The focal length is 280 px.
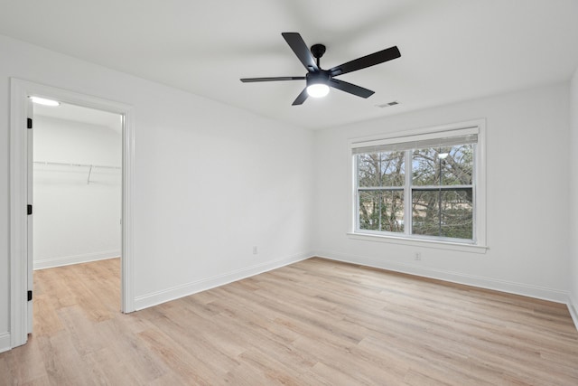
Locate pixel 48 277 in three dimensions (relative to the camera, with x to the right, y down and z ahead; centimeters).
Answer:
(-363, 127, 422)

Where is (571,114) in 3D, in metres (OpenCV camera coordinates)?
(3.14, -0.87, 3.12)

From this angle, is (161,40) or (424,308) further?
(424,308)

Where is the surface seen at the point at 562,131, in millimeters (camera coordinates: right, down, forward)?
(3150, -708, 3232)

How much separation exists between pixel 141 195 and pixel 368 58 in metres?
2.63

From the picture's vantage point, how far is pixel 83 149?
5.20 metres

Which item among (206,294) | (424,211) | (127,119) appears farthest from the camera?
(424,211)

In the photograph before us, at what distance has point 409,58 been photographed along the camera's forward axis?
2.63 m

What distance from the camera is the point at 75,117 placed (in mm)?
4938

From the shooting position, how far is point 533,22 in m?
2.06

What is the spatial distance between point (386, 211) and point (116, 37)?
4.29m

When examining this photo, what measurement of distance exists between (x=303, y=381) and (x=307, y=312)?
1092 mm

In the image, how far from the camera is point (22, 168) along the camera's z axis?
2.36m

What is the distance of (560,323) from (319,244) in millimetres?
3481

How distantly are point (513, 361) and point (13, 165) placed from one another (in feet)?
13.9

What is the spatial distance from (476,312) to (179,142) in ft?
12.6

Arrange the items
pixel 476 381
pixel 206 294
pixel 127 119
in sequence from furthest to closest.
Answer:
1. pixel 206 294
2. pixel 127 119
3. pixel 476 381

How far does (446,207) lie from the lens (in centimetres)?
416

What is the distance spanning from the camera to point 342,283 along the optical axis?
3922 mm

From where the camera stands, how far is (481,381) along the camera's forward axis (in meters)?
1.90

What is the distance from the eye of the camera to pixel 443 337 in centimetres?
247

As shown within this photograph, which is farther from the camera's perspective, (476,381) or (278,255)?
(278,255)

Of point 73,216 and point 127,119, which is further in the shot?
point 73,216
